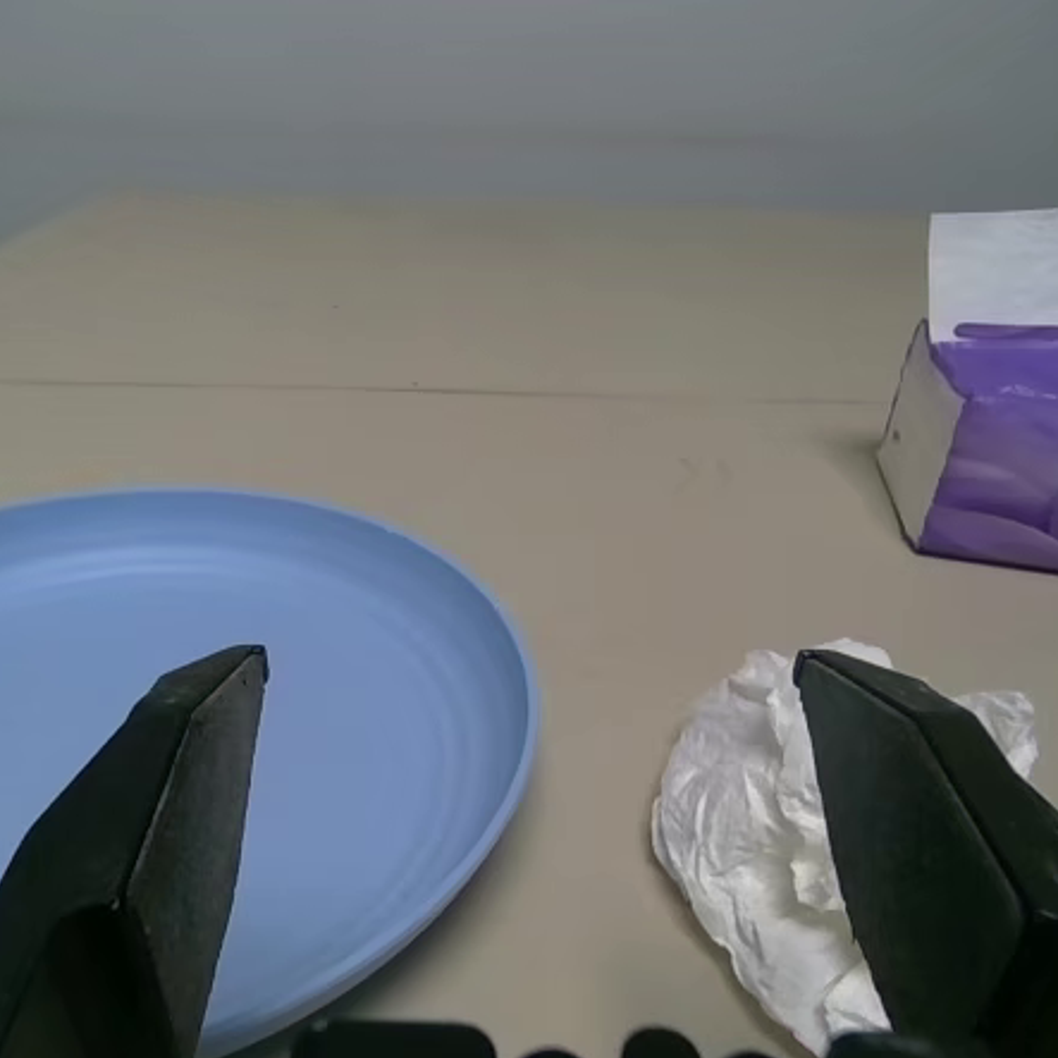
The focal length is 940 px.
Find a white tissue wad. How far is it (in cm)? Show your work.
Position in the image: (741, 837)
Edges: (707, 694), (798, 1040)
Apparent size = sqrt((798 - 707)**2 + (1040 - 694)**2) = 358 px
Physical size ~ 7.1 cm
Distance from the camera = focal length * physical size / apparent size = 940 * 7.1 / 358 = 18.6 cm
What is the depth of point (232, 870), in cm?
10.5
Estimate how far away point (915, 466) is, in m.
0.330
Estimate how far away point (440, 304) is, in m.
0.593
